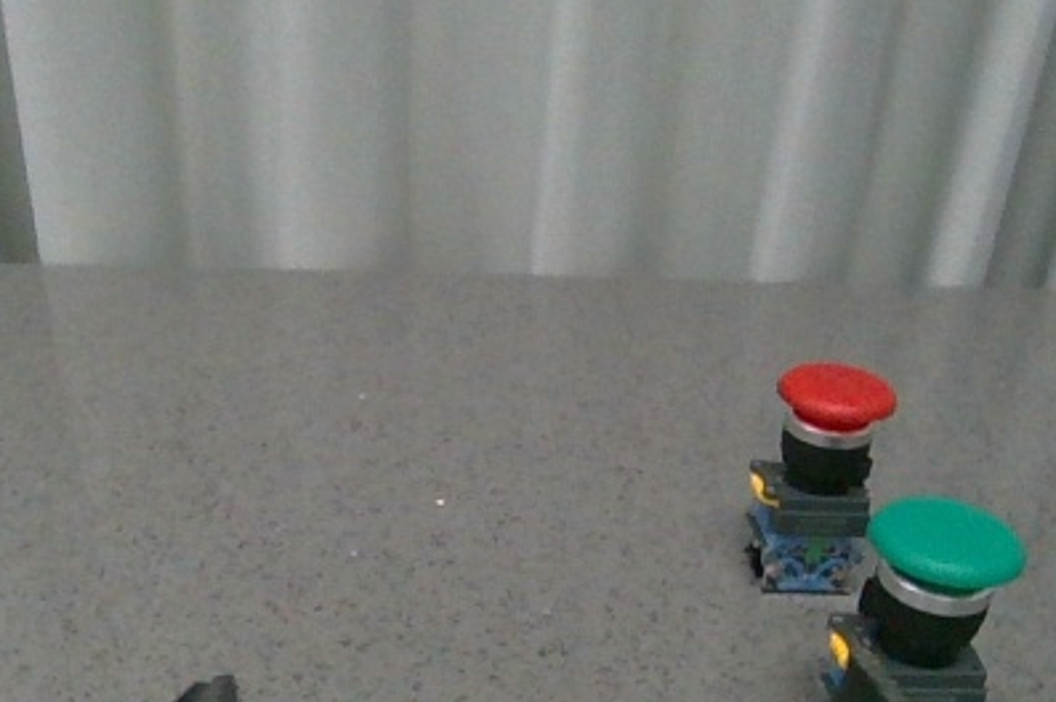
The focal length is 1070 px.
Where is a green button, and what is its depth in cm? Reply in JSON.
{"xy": [948, 543], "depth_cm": 27.4}
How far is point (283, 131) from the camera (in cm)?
64.0
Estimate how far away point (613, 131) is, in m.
0.64
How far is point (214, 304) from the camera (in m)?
0.63
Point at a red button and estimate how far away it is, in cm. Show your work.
Pixel: (836, 397)
Endpoints: (786, 398), (895, 398)
Size in the image = 895 - 786 = 109 px
Real size ~ 3.5 cm
Distance from the camera = focal length * real size / size in the image = 1070 * 3.5 / 109 = 34.4 cm
